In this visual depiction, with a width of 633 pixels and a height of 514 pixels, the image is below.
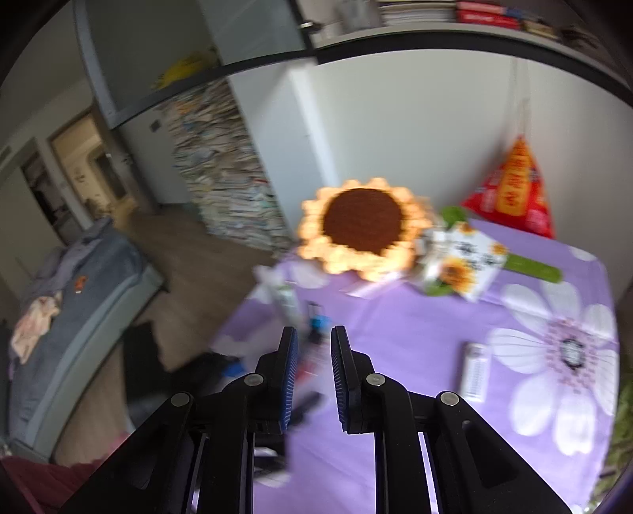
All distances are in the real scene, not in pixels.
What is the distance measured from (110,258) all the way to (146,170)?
2.043m

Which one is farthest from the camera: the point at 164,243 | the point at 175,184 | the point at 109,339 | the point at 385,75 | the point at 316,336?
the point at 175,184

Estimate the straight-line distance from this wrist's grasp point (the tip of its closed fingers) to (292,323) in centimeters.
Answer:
8.0

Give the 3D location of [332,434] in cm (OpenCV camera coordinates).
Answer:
(1.8, 17.0, 21.0)

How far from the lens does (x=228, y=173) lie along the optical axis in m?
1.065

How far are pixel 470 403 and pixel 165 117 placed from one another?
162.2cm

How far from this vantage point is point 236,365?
0.218 m

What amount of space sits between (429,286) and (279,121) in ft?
1.949

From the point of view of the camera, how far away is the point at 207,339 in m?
1.019

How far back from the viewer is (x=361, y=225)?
32.8cm

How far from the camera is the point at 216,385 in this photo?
0.204 meters

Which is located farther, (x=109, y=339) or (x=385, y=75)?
(x=109, y=339)

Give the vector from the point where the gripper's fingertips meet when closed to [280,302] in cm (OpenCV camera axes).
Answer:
(-2.9, -1.0, 6.9)

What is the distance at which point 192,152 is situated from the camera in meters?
1.077

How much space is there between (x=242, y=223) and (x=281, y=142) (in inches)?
29.38

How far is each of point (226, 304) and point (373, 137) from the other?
986mm

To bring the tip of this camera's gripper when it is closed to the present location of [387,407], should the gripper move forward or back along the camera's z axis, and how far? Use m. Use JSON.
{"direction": "back", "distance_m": 0.066}

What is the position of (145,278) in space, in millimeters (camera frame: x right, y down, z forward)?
(-993, 48, 1188)

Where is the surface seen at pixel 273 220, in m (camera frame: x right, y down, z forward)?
(-0.192, -0.233, 1.119)

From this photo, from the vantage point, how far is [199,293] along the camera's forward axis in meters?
1.272

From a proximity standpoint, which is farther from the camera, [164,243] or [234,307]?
[164,243]

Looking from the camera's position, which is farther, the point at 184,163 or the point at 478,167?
the point at 184,163

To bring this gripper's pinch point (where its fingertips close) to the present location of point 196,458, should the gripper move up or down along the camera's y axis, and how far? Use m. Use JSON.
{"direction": "down", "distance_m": 0.023}

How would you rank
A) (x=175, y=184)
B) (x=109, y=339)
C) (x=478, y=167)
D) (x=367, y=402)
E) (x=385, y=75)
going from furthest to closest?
1. (x=175, y=184)
2. (x=109, y=339)
3. (x=478, y=167)
4. (x=385, y=75)
5. (x=367, y=402)

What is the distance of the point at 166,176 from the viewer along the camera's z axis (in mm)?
2150

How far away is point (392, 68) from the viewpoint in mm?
387

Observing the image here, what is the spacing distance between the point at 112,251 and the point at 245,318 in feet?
4.247
